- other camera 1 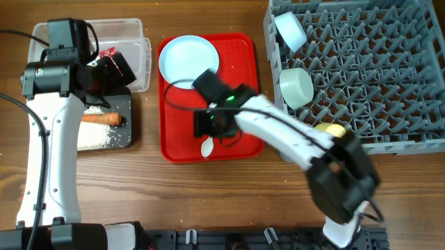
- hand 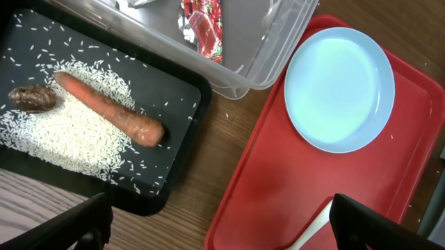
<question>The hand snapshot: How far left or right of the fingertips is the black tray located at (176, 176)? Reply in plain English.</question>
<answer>Probably 60 mm to the left.</answer>
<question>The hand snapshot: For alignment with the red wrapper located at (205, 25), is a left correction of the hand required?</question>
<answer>yes</answer>
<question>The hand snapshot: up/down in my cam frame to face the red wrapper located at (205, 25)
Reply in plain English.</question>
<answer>Needs to go up.</answer>
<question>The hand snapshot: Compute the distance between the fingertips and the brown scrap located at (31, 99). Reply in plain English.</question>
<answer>The gap is 268 mm.</answer>
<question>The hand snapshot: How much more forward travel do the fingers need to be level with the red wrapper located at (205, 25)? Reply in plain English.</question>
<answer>252 mm ahead.</answer>
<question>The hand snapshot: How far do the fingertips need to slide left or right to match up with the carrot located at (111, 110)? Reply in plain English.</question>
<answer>Close to 132 mm to the left.</answer>
